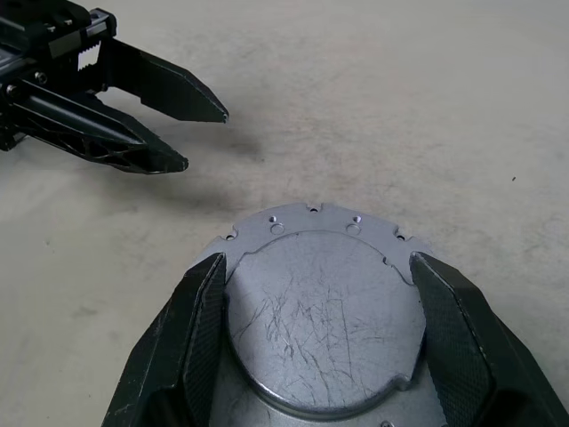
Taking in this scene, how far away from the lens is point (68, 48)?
15.2 centimetres

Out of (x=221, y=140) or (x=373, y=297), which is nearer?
(x=373, y=297)

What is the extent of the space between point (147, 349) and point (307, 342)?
0.040m

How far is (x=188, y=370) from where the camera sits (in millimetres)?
65

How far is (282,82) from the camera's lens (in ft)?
0.793

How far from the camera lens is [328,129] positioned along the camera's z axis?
0.202m

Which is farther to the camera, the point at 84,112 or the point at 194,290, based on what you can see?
the point at 84,112

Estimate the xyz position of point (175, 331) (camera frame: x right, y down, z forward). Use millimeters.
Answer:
(-21, 24, 71)

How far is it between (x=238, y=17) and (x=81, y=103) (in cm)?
23.5

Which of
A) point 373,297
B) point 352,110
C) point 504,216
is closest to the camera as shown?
point 373,297

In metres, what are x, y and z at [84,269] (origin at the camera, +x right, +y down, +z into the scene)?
(-0.080, 0.024, 0.144)

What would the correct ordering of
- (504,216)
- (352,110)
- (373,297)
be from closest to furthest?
(373,297) < (504,216) < (352,110)

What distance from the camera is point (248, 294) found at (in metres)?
0.101

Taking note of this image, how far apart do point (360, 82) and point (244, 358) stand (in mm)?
197

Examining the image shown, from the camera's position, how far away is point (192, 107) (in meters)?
0.172

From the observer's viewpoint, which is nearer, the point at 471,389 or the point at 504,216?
the point at 471,389

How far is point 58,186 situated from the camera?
0.598 ft

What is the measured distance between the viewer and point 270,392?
0.271 feet

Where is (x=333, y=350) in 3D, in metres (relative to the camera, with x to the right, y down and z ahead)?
(0.014, 0.035, 0.089)

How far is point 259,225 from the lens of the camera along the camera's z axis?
12.0 cm

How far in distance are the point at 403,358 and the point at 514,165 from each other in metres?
0.131

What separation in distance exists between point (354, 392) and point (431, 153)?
0.137 metres

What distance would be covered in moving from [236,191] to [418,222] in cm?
8.5
